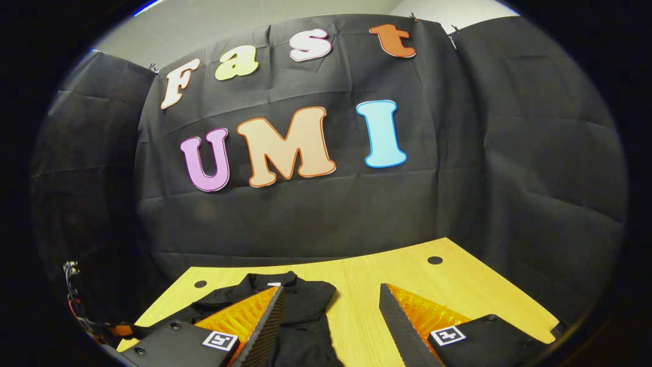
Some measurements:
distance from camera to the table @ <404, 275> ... 500 mm
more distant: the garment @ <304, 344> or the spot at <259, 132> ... The spot at <259, 132>
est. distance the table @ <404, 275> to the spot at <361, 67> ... 902 mm
